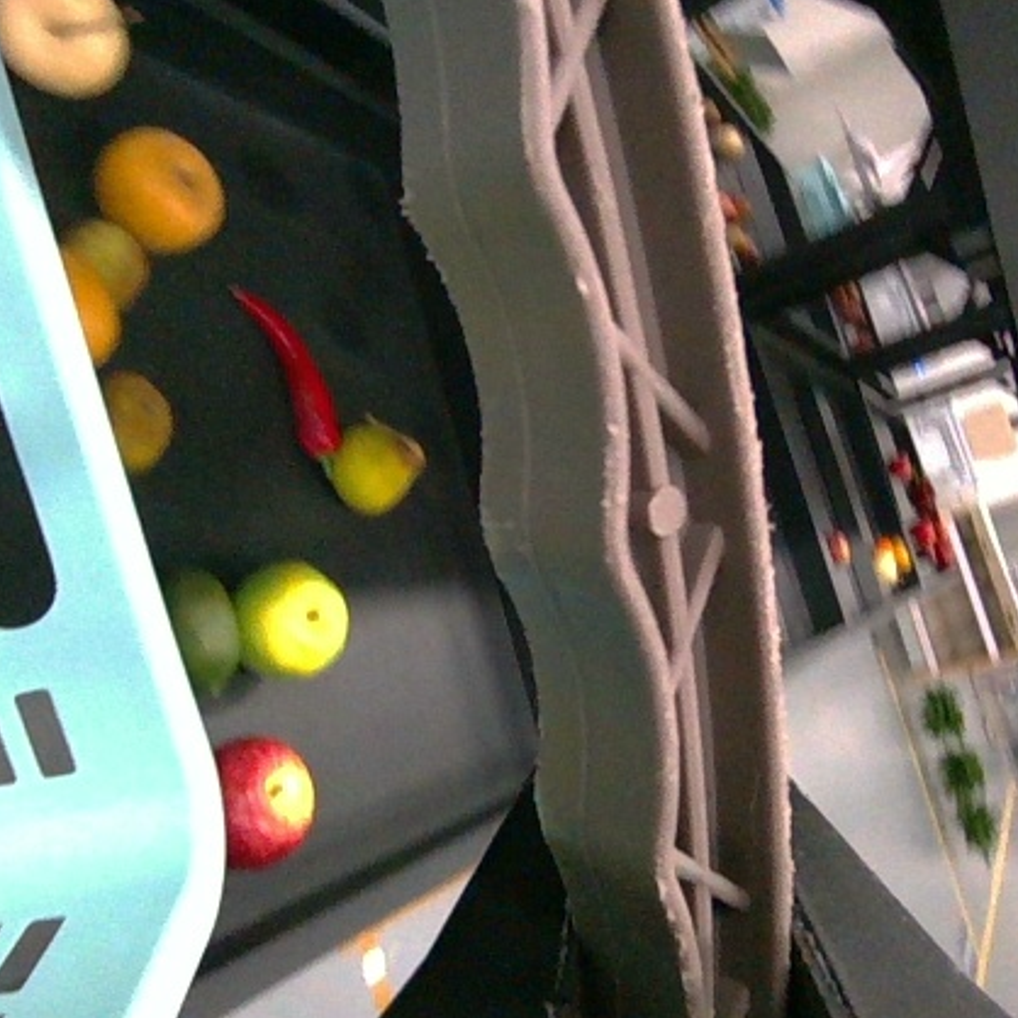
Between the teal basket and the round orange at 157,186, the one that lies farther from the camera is the round orange.
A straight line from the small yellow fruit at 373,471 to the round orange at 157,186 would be 26.3 centimetres long.
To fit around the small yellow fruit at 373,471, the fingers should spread 6.4 centimetres.
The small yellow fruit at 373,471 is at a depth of 79.9 centimetres.
